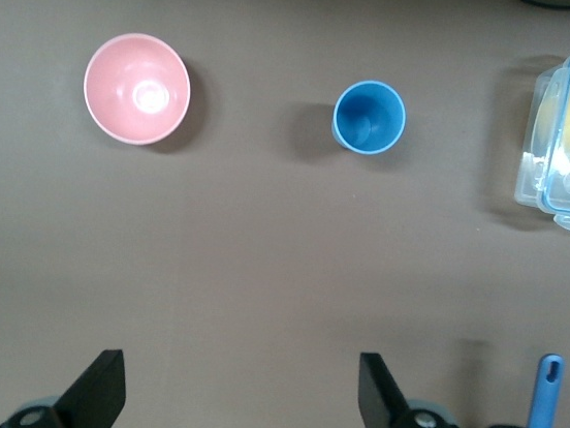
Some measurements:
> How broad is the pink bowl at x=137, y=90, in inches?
I'd put it at 5in.
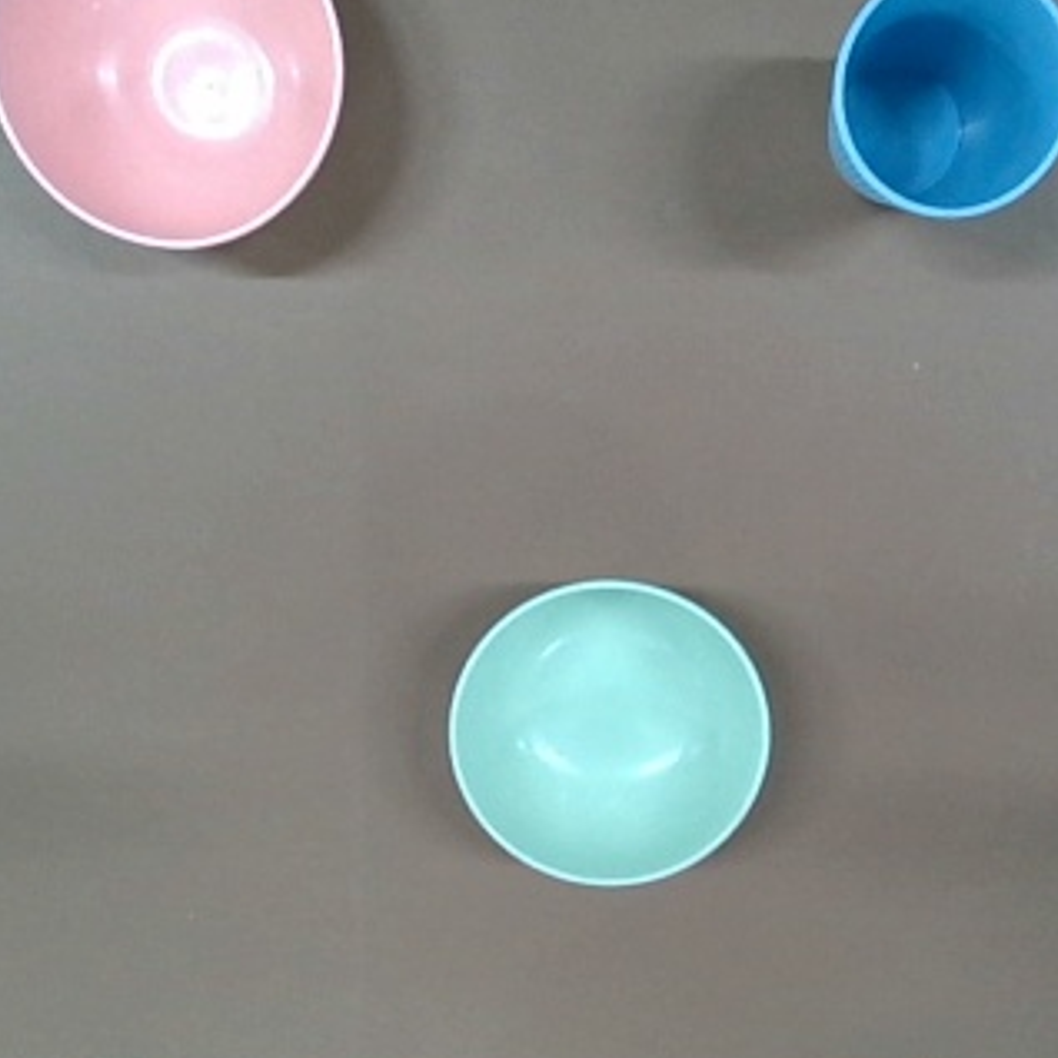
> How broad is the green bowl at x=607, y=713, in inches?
I'd put it at 5in.
